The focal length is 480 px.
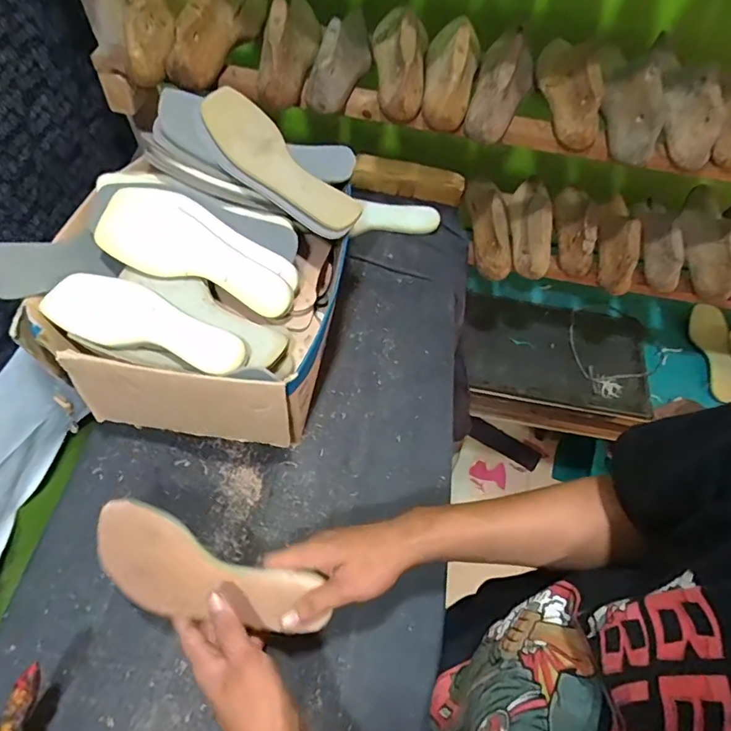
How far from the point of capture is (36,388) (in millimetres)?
745

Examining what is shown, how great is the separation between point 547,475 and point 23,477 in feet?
4.616

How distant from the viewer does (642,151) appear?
637 millimetres

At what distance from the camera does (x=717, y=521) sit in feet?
0.830

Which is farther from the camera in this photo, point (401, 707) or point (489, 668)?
point (401, 707)

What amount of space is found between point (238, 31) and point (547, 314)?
2.801 ft

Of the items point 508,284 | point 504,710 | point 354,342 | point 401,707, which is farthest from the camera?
point 508,284

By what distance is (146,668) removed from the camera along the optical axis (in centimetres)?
51.9

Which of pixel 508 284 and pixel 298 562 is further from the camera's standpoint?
pixel 508 284

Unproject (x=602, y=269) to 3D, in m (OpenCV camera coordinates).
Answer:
(0.408, -0.166, 0.836)

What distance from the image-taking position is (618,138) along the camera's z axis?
0.643 meters

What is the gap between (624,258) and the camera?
32.24 inches

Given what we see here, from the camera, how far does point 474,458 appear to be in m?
1.592

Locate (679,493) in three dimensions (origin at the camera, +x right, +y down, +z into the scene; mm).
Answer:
(199, 81, 308)

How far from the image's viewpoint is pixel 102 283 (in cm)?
55.7

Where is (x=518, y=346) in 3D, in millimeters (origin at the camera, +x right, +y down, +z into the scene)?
(336, -43, 1064)

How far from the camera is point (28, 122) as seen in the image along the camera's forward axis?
67.7 centimetres

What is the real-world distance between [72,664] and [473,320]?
89.2cm

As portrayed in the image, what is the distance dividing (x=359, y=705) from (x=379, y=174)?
83.4 centimetres

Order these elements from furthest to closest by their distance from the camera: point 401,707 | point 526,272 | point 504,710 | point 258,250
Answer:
point 526,272
point 258,250
point 401,707
point 504,710

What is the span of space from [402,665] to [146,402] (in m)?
0.398

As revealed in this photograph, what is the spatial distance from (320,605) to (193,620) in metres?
0.122

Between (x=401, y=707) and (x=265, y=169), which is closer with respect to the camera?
(x=401, y=707)
